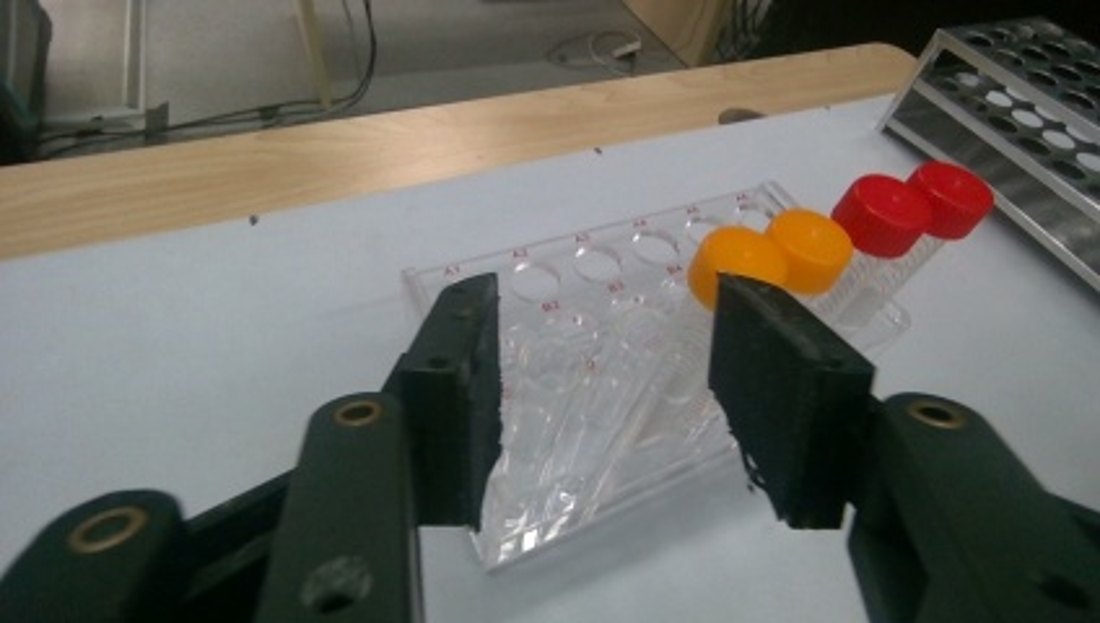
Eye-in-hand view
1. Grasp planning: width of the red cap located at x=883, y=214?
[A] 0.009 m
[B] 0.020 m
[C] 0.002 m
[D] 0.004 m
B
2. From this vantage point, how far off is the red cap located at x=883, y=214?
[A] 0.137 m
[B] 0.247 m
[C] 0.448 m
A
